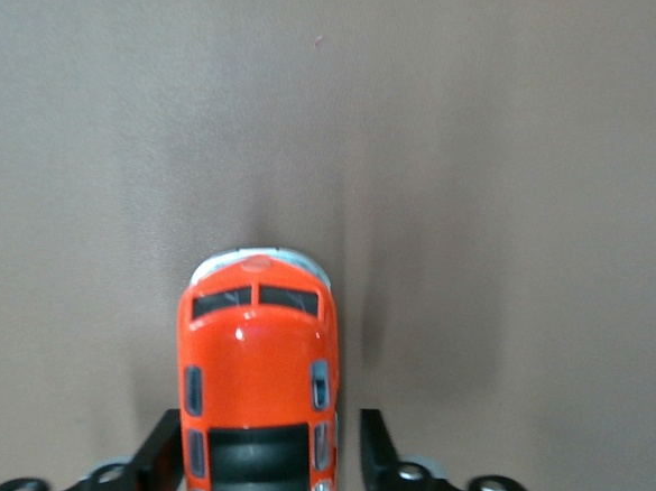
Prompt: In the tool frame, what's the up-or-down component of the offset to the small orange-red toy bus at pixel (x=258, y=359) from the tool axis?
Response: Up: 3.9 cm.

Prompt: How far does the small orange-red toy bus at pixel (x=258, y=359) lie from the point of view of this shot?
Response: 12.2 cm.

